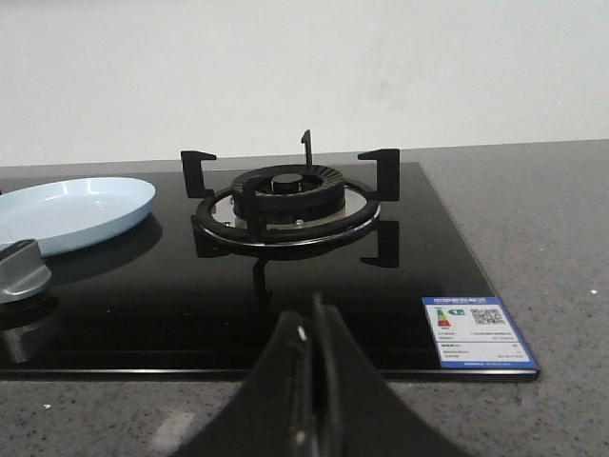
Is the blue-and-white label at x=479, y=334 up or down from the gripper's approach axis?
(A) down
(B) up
(A)
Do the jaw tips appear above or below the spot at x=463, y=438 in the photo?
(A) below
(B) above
(B)
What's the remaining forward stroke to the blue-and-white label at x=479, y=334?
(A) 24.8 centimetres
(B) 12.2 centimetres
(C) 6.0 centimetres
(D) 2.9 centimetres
(B)
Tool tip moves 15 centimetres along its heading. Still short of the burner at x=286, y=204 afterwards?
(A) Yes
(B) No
(A)
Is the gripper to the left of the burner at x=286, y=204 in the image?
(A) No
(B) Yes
(A)
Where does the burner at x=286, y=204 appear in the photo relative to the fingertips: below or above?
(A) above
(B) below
(A)
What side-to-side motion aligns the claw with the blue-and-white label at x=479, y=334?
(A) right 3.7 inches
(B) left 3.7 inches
(A)
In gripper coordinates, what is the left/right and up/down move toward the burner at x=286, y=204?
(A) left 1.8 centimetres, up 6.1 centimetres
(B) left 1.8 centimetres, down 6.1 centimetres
(B)
